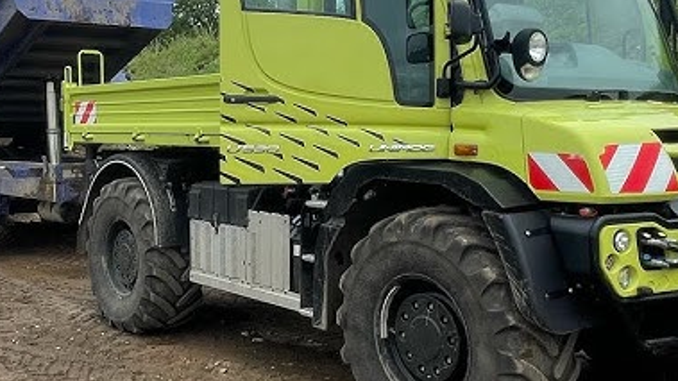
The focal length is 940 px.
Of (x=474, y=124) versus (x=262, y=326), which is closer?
(x=474, y=124)

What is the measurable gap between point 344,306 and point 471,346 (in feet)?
2.54

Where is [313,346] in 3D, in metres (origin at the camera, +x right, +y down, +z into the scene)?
(-0.16, 0.97, 5.90)

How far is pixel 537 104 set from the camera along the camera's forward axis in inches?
156

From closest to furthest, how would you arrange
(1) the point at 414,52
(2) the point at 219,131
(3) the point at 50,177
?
(1) the point at 414,52
(2) the point at 219,131
(3) the point at 50,177

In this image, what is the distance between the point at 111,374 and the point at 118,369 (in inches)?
3.9

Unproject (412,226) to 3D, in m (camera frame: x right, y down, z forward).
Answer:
(0.32, 0.15, 4.07)

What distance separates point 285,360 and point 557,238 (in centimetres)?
243

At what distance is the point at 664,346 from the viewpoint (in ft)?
12.3

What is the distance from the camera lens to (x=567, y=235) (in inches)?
143

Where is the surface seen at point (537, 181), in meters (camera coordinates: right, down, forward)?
(0.79, -0.04, 3.73)

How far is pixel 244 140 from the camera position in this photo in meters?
5.10

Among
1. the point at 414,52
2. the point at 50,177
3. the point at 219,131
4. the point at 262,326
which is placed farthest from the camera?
the point at 50,177

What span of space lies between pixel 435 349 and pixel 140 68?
14.0 meters

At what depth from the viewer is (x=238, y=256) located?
17.5 ft

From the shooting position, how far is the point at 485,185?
3810 millimetres

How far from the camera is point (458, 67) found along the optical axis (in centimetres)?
406

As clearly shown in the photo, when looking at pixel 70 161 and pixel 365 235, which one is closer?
pixel 365 235

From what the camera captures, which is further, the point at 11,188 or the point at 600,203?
the point at 11,188

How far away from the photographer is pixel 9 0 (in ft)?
25.6

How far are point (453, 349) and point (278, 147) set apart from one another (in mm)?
1513

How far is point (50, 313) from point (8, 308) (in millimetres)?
432

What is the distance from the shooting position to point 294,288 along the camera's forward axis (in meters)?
4.96
